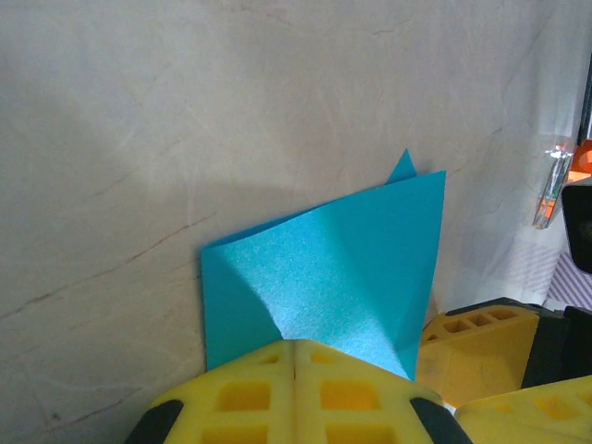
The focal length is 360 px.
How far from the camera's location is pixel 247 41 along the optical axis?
0.199ft

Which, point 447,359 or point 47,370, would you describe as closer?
point 47,370

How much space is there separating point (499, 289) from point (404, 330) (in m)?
0.192

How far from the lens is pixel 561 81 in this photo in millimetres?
243

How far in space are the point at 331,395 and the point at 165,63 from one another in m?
0.066

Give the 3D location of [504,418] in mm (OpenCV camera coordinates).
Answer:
(63, 58, 106)

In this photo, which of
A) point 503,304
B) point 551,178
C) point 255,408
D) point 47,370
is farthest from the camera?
point 551,178

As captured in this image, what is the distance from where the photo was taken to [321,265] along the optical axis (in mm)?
90

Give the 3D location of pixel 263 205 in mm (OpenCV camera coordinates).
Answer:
(-6, -4, 74)

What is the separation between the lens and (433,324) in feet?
0.565

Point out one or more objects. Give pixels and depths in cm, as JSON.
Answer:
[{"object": "paper", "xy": [333, 268], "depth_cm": 9.4}]

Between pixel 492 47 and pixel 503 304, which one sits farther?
pixel 503 304

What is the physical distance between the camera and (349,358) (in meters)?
0.079

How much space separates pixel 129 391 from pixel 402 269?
89mm

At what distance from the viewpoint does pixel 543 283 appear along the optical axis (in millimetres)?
512

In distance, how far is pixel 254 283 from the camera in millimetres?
75

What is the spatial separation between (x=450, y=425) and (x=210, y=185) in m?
0.055

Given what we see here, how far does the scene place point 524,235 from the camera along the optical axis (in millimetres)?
298
